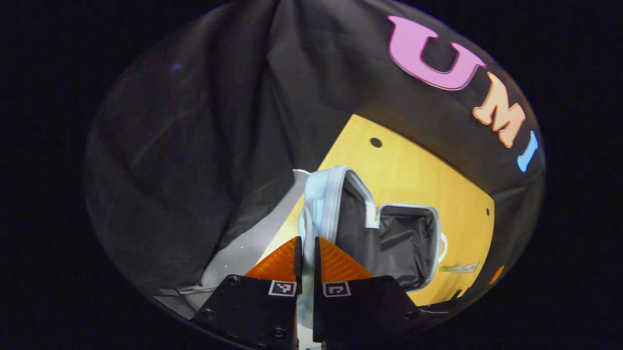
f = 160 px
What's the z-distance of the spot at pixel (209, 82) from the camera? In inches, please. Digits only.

12

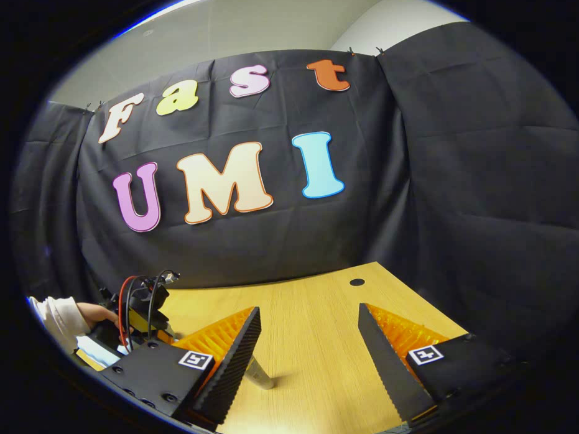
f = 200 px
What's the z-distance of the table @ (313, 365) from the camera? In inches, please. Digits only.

13

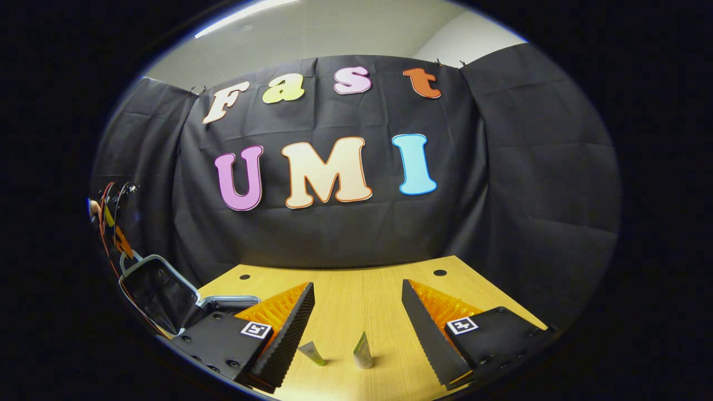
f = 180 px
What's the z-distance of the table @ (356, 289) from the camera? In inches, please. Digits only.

24

